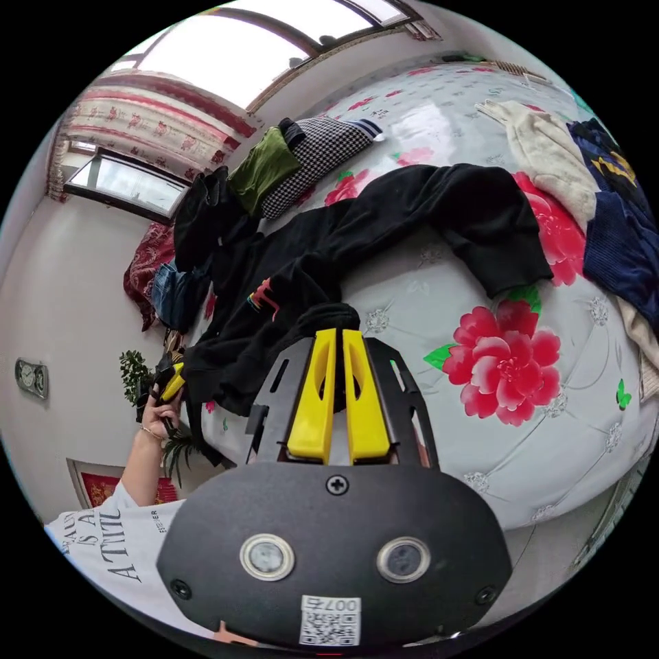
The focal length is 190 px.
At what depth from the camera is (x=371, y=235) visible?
0.269 metres

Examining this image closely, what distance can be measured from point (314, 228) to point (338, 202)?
8.4cm

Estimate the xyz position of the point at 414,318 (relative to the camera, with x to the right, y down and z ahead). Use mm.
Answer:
(118, -24, 245)

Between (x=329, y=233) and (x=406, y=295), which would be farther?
(x=329, y=233)

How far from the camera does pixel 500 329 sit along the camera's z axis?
0.564 ft

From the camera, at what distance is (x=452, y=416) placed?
187mm

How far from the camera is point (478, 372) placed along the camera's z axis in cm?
18.1

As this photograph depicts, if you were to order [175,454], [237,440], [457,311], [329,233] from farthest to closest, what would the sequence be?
[175,454], [237,440], [329,233], [457,311]

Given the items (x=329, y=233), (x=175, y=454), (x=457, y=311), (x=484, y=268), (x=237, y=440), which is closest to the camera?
(x=484, y=268)

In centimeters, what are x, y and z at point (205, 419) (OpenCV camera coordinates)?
(-48.8, 33.2, 63.7)

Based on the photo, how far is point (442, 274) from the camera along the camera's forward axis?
230mm

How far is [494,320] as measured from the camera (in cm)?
17.9

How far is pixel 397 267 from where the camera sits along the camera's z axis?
0.278 m

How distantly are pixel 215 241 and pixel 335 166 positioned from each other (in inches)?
22.06

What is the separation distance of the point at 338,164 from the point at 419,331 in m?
0.563

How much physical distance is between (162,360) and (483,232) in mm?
1495

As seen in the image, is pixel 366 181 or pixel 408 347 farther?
pixel 366 181

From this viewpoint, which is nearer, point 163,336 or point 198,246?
point 198,246

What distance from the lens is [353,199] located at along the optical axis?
1.057 feet

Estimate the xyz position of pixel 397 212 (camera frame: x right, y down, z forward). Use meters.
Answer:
(0.104, -0.184, 0.244)

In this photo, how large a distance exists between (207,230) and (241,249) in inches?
8.18

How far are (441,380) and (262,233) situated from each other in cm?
69.0

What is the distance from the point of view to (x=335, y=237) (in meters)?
0.310
